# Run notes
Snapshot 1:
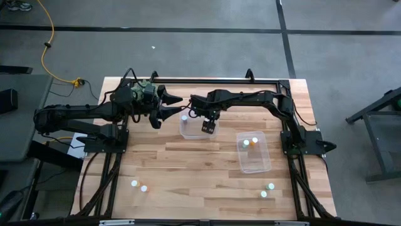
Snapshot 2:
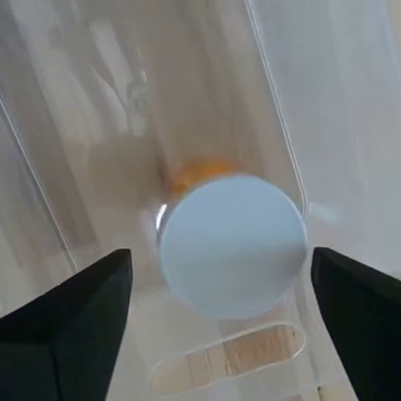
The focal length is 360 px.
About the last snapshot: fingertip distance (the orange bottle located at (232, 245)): 0.7 in.
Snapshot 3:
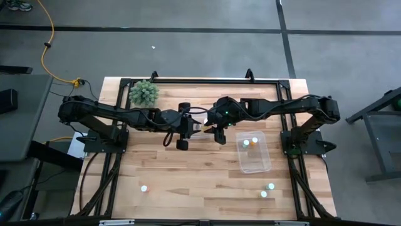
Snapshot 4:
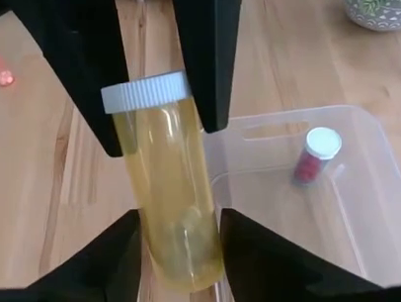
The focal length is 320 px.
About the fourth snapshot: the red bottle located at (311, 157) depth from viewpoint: 10.4 in.
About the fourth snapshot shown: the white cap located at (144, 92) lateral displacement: 0.5 in to the left.
